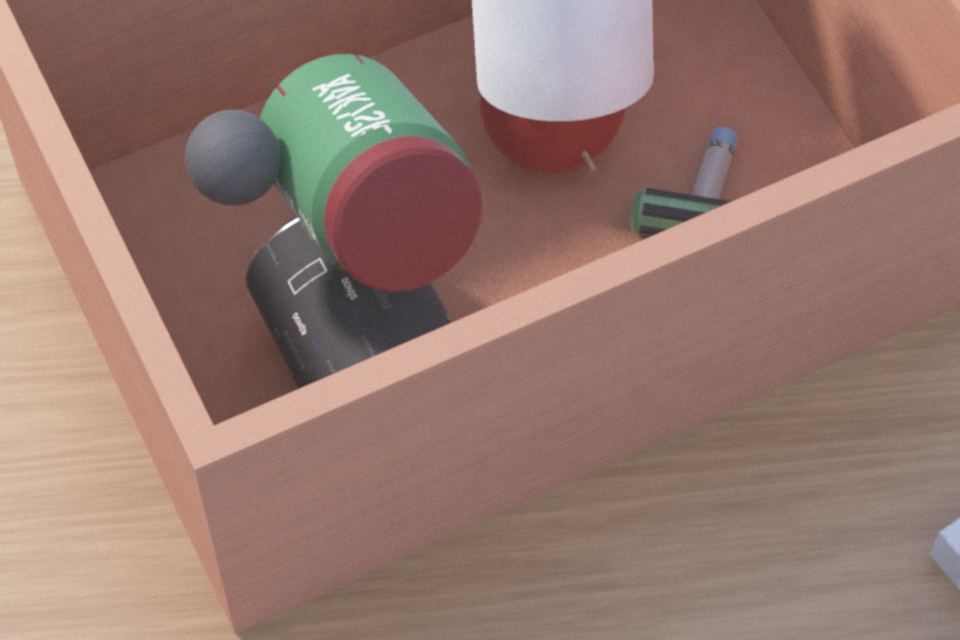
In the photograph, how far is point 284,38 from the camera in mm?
1176

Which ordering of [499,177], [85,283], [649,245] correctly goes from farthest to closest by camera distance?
[499,177], [85,283], [649,245]

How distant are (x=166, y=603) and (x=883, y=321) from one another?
0.35 meters

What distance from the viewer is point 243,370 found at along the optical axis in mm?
1140

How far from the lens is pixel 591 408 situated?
1059 mm

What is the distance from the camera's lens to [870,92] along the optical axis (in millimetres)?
1151

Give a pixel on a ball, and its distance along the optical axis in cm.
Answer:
(233, 157), 101.6 cm

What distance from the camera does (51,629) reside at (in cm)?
108.4

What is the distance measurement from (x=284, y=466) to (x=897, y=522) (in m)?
0.30

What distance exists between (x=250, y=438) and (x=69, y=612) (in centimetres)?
19.4

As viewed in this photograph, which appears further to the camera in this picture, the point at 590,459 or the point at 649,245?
the point at 590,459

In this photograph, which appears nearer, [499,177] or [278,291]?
[278,291]

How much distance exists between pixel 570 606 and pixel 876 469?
154 mm

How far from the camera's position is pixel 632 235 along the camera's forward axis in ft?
3.85

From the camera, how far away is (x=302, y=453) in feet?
3.16

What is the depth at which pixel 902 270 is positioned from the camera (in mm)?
1091

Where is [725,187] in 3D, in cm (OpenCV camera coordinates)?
(11.7, -6.3, 118.6)

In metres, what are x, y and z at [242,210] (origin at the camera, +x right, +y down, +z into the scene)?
(-0.113, -0.052, 1.181)
